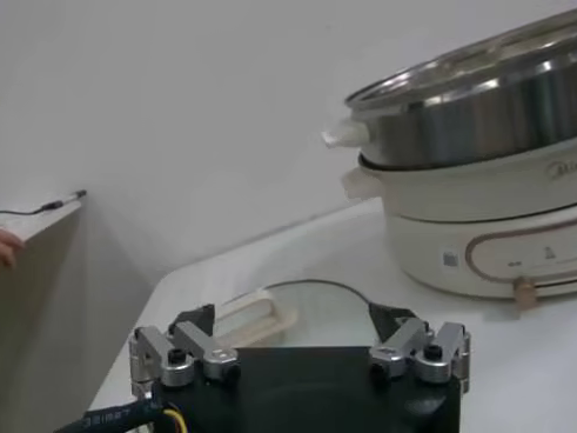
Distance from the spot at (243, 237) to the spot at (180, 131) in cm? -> 24.4 cm
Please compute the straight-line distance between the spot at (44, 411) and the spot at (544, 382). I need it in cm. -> 109.3 cm
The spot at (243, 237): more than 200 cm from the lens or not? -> no
